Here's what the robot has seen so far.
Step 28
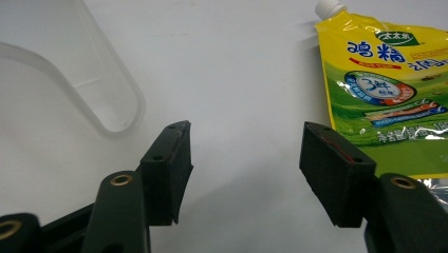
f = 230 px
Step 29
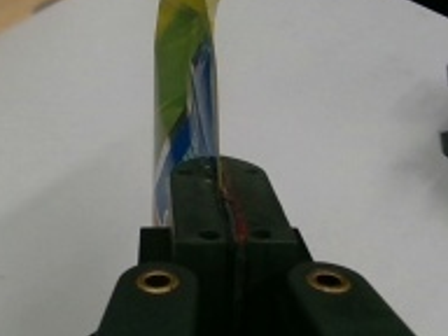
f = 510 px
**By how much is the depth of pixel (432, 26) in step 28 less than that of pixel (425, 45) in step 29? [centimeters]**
24.7 centimetres

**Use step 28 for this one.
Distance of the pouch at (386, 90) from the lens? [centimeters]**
14.8 centimetres

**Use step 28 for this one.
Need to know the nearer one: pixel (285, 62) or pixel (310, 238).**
pixel (310, 238)

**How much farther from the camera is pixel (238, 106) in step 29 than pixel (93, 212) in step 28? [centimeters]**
34.8 centimetres

